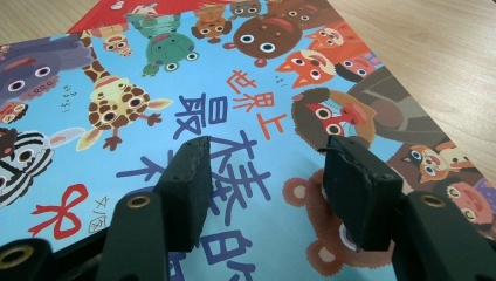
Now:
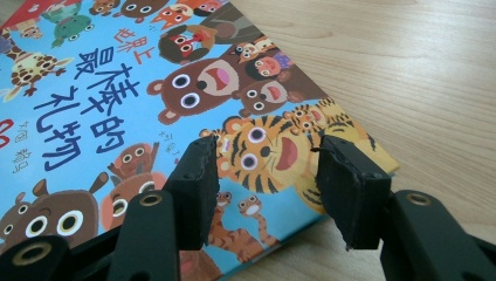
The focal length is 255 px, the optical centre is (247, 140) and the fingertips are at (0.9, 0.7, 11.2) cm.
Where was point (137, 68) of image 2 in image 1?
[264, 146]
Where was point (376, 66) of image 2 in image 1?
out of view
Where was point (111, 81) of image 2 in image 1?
[228, 158]
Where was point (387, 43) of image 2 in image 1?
out of view
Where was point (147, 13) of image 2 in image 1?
[271, 54]
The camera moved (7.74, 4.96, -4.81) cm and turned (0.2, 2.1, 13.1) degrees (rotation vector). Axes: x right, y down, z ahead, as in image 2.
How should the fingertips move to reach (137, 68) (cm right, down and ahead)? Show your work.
In image 1: (264, 146)
Lens distortion: small
Without the rotation = (264, 146) rotated by (-0.2, -2.1, -13.1) degrees = (256, 144)
Parallax in x = 256 − 137 = 119 px
Pixels from centre = 256 − 247 = 9 px
Depth = (focal length × move right − pixels from centre × move ahead) / parallax = (255 × 7.74 − 9 × (-4.81)) / 119 = (1973.7 − (-43.29)) / 119 = 2016.99 / 119 = 16.9 cm
Right of the camera = (x − centre x) × depth / focal length = (137 − 247) × 16.9 / 255 = -7.3 cm
Down from the camera = (y − centre y) × depth / focal length = (68 − 140) × 16.9 / 255 = -4.8 cm
Offset = (right, down, depth) − fingertips = (-7.3, -4.8, 16.9) − (0.9, 0.7, 11.2) = (-8.2, -5.5, 5.7) cm
Between the fingers? no
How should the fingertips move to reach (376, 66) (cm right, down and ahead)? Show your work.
In image 1: out of view, so can't triangulate
Depth by eye ≈ 17.1 cm
Right of the camera = (x − centre x) × depth / focal length = (376 − 247) × 17.1 / 255 = 8.7 cm
Down from the camera = (y − centre y) × depth / focal length = (66 − 140) × 17.1 / 255 = -5.0 cm
Offset = (right, down, depth) − fingertips = (8.7, -5.0, 17.1) − (0.9, 0.7, 11.2) = (7.8, -5.7, 5.9) cm
Between the fingers? no
